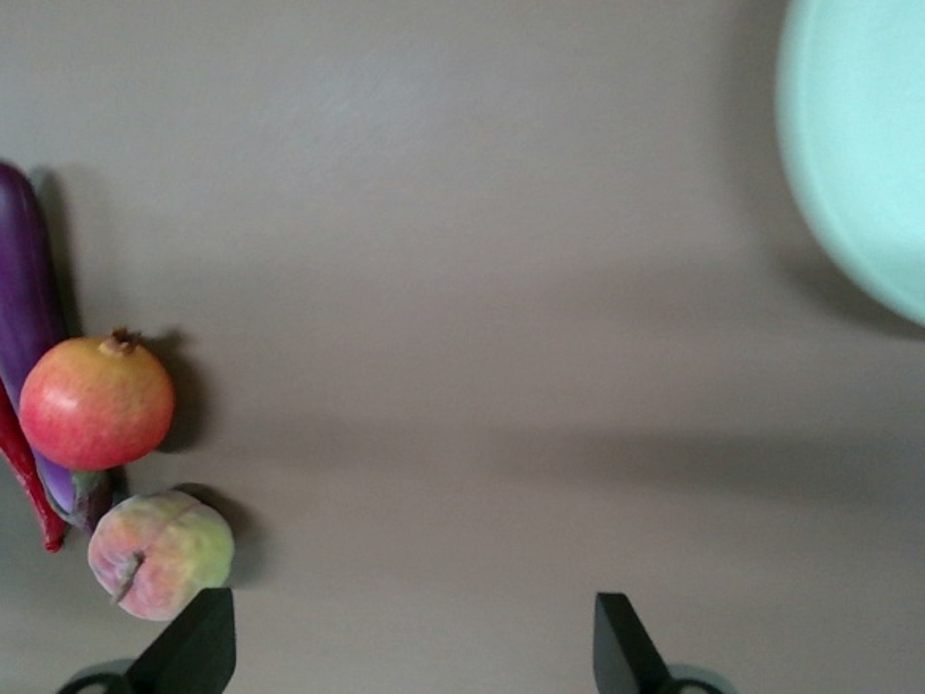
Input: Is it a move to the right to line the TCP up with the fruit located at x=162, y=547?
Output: no
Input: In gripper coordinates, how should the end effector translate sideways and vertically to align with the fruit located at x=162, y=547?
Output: Move 0.163 meters to the left and 0.059 meters down.
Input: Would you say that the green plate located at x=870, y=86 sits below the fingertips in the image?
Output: No.
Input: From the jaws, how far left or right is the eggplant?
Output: It's 0.249 meters to the left.
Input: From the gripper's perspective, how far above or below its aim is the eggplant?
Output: Around 0.112 meters up, I think.
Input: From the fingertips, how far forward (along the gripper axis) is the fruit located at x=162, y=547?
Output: Roughly 0.190 meters ahead of the tips.
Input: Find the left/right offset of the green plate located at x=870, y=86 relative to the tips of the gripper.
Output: Something like 0.178 meters to the right.
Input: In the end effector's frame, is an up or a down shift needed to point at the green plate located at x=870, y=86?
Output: The gripper should go up.
